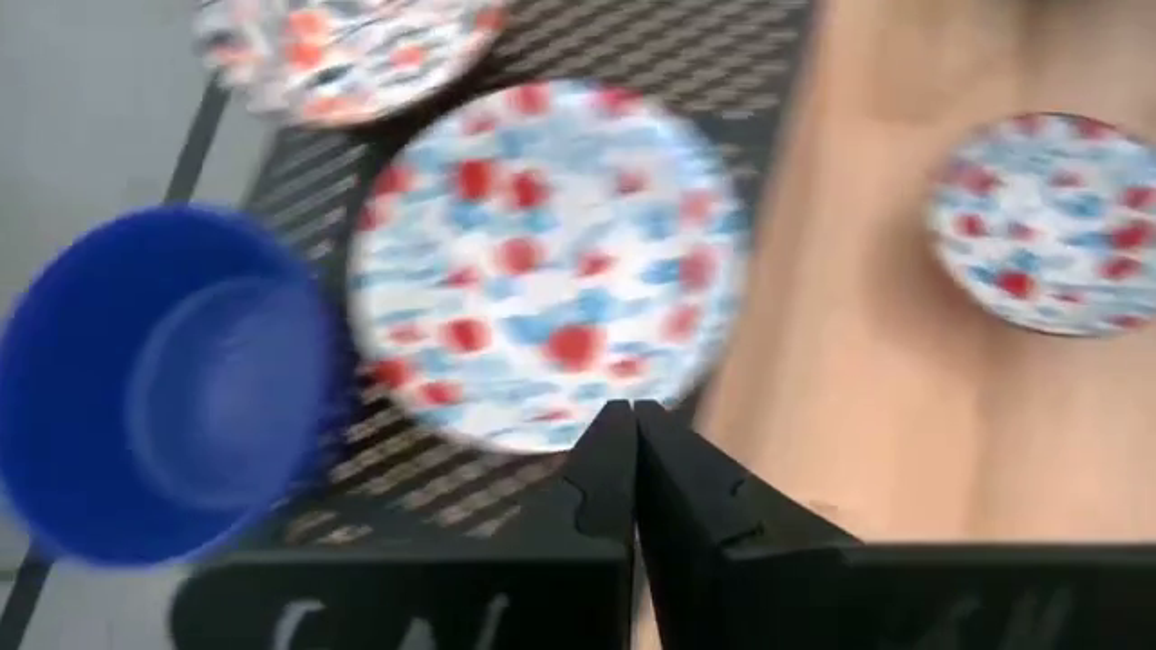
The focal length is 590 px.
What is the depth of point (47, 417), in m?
0.204
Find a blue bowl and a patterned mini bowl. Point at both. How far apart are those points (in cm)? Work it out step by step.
Blue bowl: at (170, 363), depth: about 23.3 cm
Patterned mini bowl: at (335, 62), depth: about 24.9 cm
Gap across the image: about 14.2 cm
Depth gap = 24.9 - 23.3 = 1.6 cm
Total distance = sqrt(gap across the image^2 + depth gap^2) = sqrt(14.2^2 + 1.6^2) = 14.3 cm
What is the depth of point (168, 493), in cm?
22.2
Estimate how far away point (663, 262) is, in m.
0.208
